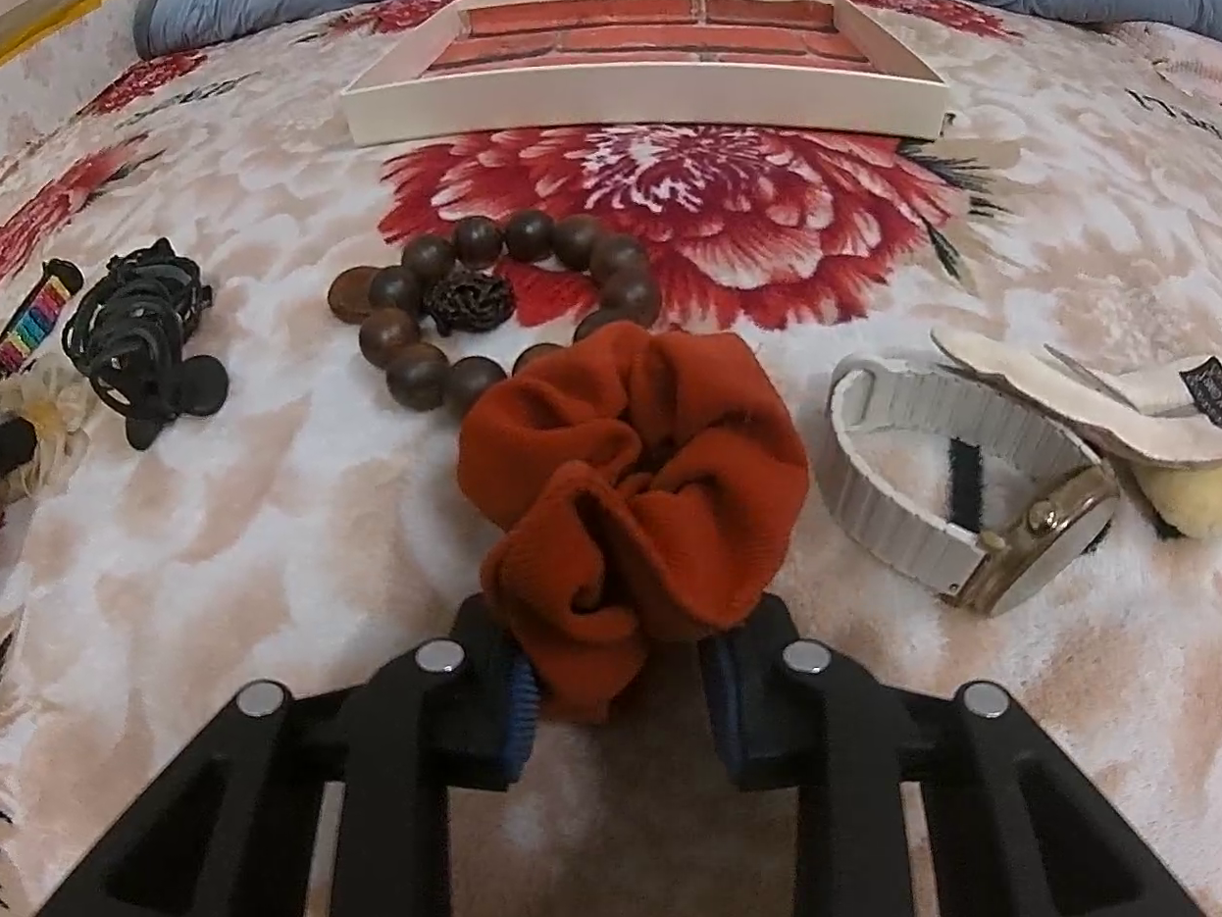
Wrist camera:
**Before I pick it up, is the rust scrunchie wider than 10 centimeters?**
No

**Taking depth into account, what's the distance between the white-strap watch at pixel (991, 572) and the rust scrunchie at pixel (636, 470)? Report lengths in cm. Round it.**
8 centimeters

